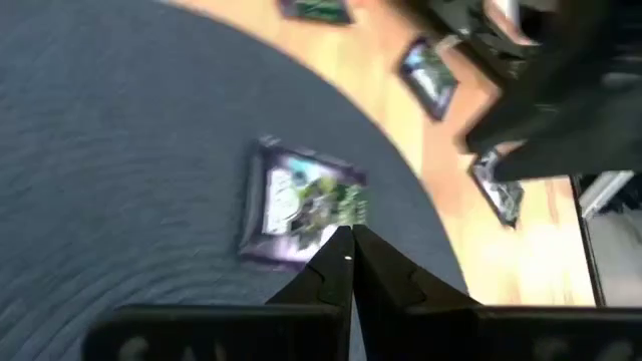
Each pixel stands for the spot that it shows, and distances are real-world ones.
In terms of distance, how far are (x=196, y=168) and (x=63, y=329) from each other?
75mm

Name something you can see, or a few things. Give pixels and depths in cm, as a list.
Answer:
- sachet (300, 201): 17.7 cm

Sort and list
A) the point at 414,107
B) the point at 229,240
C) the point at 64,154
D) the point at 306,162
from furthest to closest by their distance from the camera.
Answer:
the point at 414,107 > the point at 306,162 > the point at 229,240 > the point at 64,154

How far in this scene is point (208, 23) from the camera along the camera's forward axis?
17.4 cm

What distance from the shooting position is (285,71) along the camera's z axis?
19.5 centimetres

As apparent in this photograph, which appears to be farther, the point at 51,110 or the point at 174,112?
the point at 174,112

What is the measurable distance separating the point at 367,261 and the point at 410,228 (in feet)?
0.50

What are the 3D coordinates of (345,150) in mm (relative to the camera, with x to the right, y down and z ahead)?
(14, -21, 207)

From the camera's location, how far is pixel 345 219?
19.1 centimetres

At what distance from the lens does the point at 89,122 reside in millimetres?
129

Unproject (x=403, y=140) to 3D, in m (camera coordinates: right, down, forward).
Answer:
(0.060, -0.032, 0.245)

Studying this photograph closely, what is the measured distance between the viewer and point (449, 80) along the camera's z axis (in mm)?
309

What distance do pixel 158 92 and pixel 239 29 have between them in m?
0.07

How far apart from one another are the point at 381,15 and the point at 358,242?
0.803 feet

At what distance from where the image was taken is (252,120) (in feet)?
0.57

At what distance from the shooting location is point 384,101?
0.24 metres

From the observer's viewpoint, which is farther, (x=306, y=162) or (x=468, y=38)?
(x=468, y=38)

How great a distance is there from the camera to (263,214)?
162 millimetres
